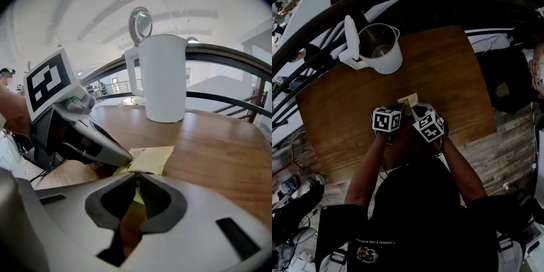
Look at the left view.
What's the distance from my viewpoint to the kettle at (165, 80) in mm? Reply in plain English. In camera coordinates, the kettle at (165, 80) has a depth of 170 millimeters.
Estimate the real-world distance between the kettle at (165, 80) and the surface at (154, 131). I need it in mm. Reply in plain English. The real-world distance between the kettle at (165, 80) and the surface at (154, 131) is approximately 139 millimeters.
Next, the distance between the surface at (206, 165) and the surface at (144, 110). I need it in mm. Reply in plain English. The surface at (144, 110) lies at a distance from the surface at (206, 165) of about 309 millimeters.
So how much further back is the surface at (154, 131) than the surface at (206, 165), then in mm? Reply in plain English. In this image, the surface at (154, 131) is behind the surface at (206, 165) by roughly 106 millimeters.
